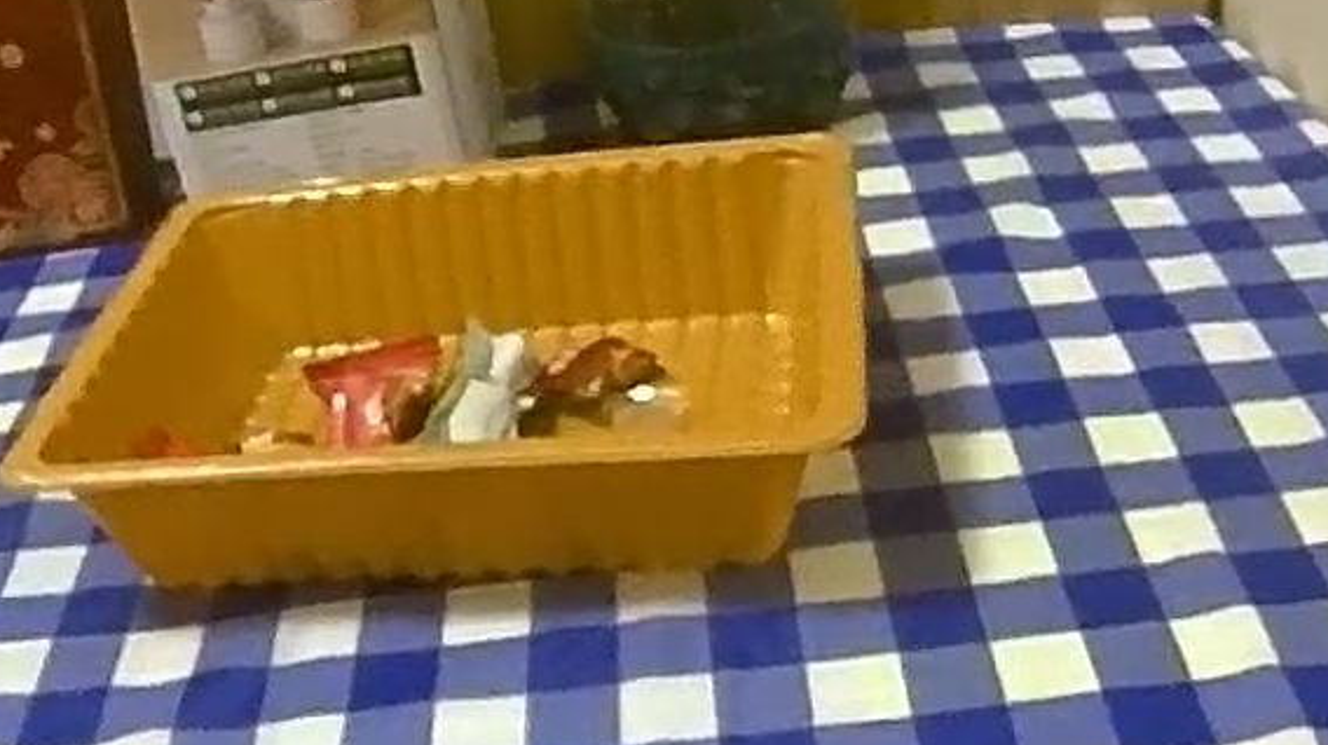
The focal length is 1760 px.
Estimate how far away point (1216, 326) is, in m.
0.624
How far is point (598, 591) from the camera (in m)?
0.557
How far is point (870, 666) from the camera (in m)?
0.508
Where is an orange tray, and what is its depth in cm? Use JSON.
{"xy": [727, 256], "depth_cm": 67.0}
